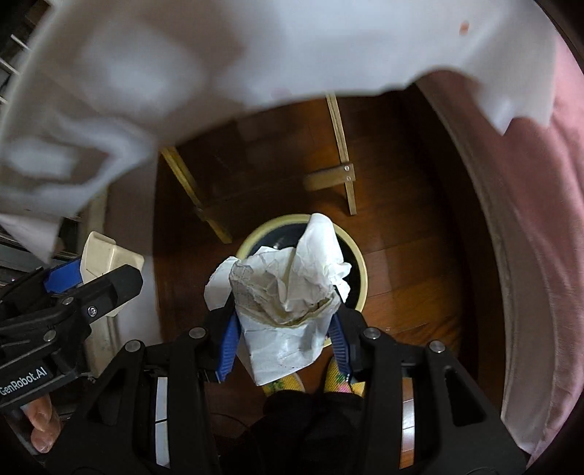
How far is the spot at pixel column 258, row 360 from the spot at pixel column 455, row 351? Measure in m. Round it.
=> The actual distance between the spot at pixel column 258, row 360 and the spot at pixel column 455, row 351 is close to 0.67 metres.
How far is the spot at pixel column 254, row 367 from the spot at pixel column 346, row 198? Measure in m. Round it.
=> The actual distance between the spot at pixel column 254, row 367 and the spot at pixel column 346, row 198 is close to 0.54 metres.
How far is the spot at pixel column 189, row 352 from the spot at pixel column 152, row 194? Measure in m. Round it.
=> The actual distance between the spot at pixel column 189, row 352 and the spot at pixel column 152, row 194 is close to 0.82 metres.
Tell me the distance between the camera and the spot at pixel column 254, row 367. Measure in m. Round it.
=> The picture puts the spot at pixel column 254, row 367 at a depth of 0.10 metres.
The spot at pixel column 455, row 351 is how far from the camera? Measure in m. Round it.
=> The distance from the camera to the spot at pixel column 455, row 351 comes out to 0.43 metres.
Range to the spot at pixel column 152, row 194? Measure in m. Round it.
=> The picture puts the spot at pixel column 152, row 194 at a depth of 0.71 metres.
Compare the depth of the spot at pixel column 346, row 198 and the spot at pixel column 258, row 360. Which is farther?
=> Measured from the camera, the farther of the spot at pixel column 346, row 198 and the spot at pixel column 258, row 360 is the spot at pixel column 346, row 198.
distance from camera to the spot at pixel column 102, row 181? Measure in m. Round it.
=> From the lens, the spot at pixel column 102, row 181 is about 0.16 metres away.
